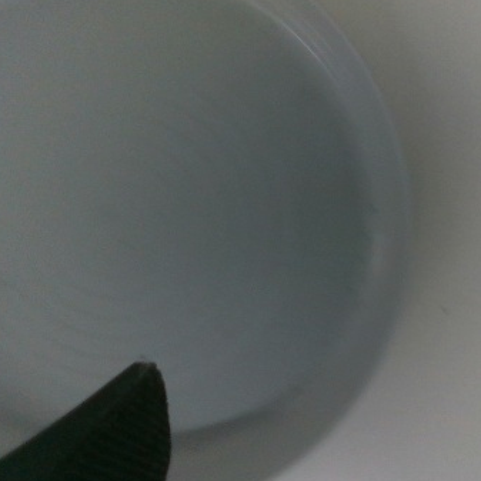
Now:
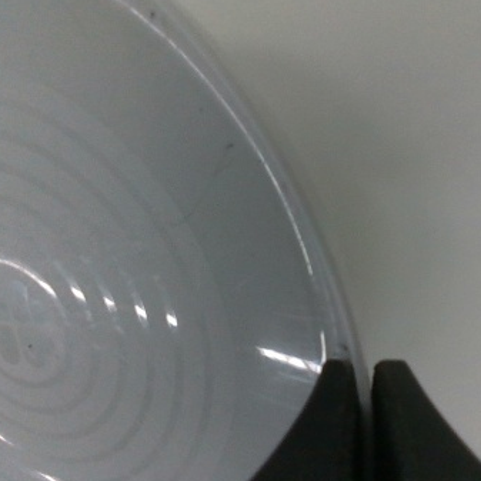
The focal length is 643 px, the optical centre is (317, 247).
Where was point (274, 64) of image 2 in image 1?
out of view
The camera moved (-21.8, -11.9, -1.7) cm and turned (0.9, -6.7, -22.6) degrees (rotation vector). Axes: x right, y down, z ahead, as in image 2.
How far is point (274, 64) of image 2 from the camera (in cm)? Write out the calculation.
Match in image 1: out of view, so can't triangulate
Depth by eye: about 26.6 cm
